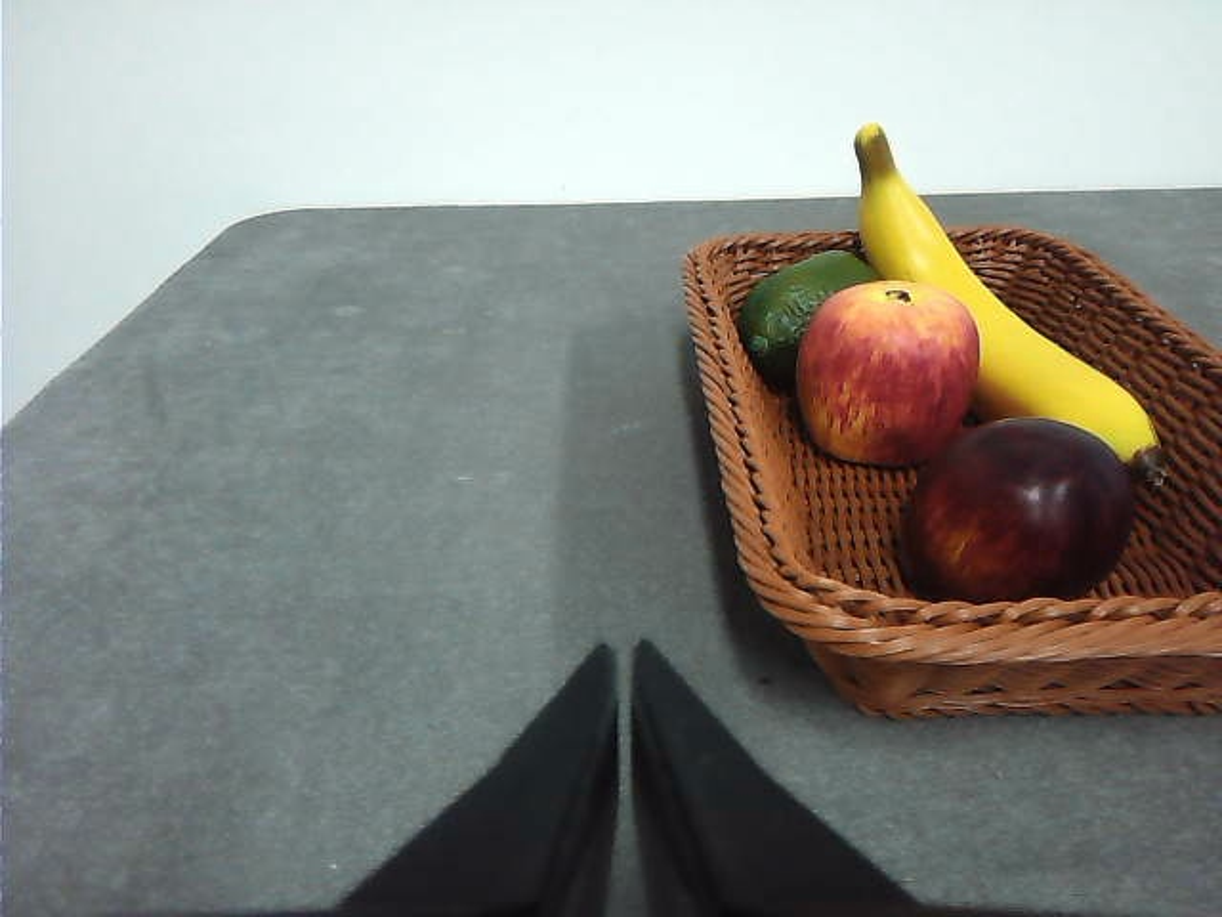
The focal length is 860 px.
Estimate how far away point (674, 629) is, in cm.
29.1
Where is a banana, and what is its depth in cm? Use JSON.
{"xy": [1033, 377], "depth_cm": 34.1}
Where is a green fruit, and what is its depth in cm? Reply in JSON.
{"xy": [778, 306], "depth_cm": 38.6}
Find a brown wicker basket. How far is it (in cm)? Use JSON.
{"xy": [1135, 644], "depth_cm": 20.5}
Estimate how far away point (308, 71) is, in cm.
63.8
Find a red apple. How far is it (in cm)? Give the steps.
Pixel: (888, 352)
Opposite edges: (887, 281), (887, 465)
Size in pixels = 465 - 281 = 184 px
Actual size ≈ 7.2 cm
Depth = focal length · actual size / size in pixels = 860 · 7.2 / 184 = 33.7 cm
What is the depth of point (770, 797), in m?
0.082
